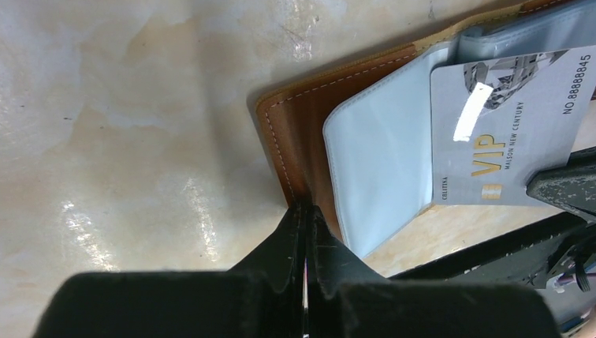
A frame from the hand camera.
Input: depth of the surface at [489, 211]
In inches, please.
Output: About 9.1 inches.
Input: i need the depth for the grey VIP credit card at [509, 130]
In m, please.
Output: About 0.139 metres.
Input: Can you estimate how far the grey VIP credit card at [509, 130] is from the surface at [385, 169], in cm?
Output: About 5.4 centimetres.
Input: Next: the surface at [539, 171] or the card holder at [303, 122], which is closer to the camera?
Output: The card holder at [303, 122].
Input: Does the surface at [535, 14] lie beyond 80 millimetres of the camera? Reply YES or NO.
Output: YES.
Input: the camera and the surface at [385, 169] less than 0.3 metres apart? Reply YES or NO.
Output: YES.
